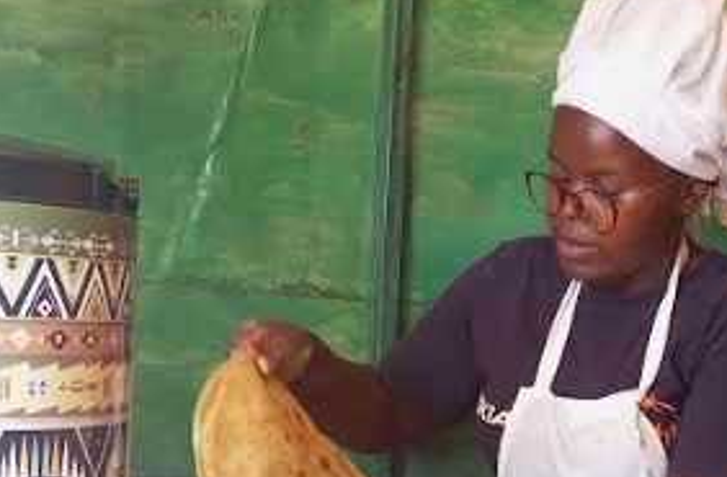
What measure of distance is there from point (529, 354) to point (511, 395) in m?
0.07

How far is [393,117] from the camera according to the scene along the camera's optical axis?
86.1 inches

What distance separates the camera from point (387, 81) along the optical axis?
7.20 feet

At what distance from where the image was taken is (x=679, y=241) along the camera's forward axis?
1.88 meters

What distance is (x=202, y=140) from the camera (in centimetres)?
214

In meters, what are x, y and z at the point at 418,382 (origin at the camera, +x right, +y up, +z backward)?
(0.09, -0.24, -2.05)

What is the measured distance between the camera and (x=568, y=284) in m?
1.99

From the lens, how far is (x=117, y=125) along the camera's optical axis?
210 cm

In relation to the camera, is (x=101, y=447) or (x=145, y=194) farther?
(x=145, y=194)

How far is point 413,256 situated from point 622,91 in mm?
607

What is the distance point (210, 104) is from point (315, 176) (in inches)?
8.6

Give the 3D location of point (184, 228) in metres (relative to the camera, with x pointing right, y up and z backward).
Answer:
(-0.31, 0.02, -2.14)

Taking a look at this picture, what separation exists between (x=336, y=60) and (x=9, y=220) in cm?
139

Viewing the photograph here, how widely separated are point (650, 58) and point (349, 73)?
25.0 inches

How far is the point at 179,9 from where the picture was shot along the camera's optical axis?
2.12 m

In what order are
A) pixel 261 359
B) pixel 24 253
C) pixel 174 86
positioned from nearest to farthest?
pixel 24 253 < pixel 261 359 < pixel 174 86

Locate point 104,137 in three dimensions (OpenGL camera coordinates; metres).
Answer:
(-0.43, 0.16, -2.10)

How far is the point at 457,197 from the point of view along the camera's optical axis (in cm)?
224

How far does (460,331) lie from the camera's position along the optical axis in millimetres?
2058

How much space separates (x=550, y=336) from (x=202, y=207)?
641 mm

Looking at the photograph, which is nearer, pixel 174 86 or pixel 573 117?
pixel 573 117

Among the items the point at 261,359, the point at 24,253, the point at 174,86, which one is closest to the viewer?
the point at 24,253

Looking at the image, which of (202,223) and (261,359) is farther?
(202,223)
